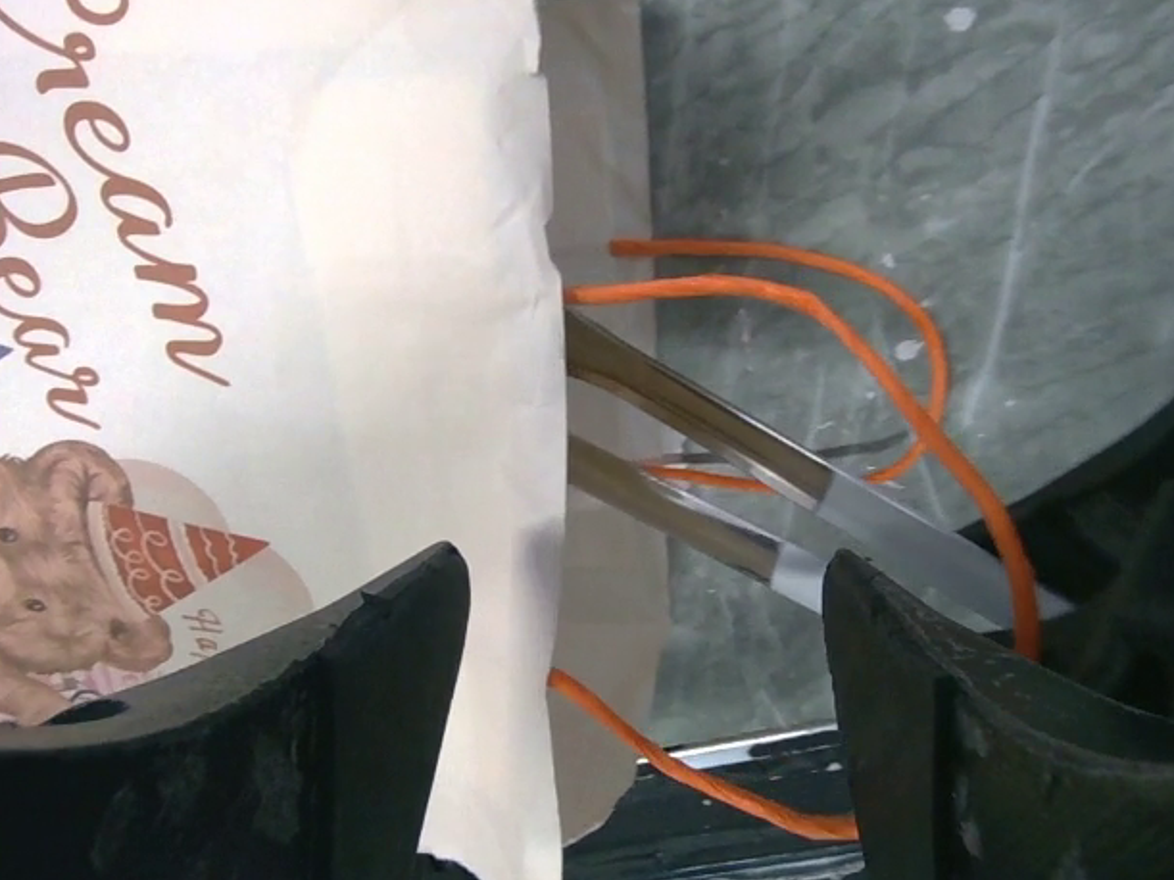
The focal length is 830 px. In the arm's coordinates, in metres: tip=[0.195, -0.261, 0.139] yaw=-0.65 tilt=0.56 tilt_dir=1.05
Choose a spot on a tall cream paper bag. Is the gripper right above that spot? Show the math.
Tall cream paper bag: pixel (218, 375)
Where the gripper would land: (691, 381)
Gap right in the image: about -0.092 m
Gap up in the image: about 0.024 m
Image right, in the arm's axes = (cos(yaw), sin(yaw)) = (cos(-0.65), sin(-0.65)) = (0.796, -0.605)
Image up, in the arm's axes = (-sin(yaw), cos(yaw)) = (0.605, 0.796)
Move = gap right * image right + gap up * image up = -0.092 * (0.796, -0.605) + 0.024 * (0.605, 0.796) = (-0.059, 0.075) m
New position = tip + move = (0.195, -0.261) + (-0.059, 0.075) = (0.136, -0.186) m
Length of the move = sqrt((-0.059)^2 + 0.075^2) = 0.095 m
Lined up (within 0.02 m)? 0.095 >= 0.02, so no
